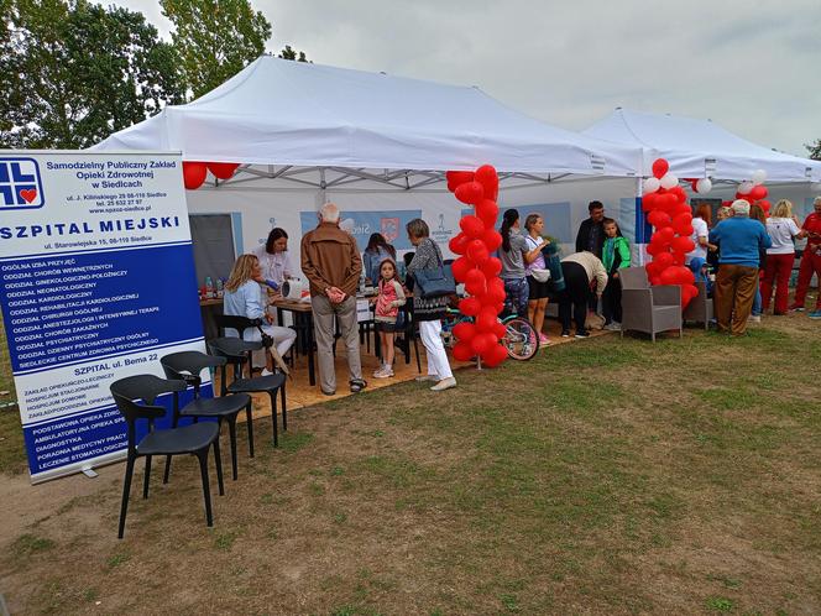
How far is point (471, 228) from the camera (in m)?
5.020
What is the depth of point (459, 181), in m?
5.273
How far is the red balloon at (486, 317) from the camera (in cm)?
521.9
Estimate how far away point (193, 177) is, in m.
4.020
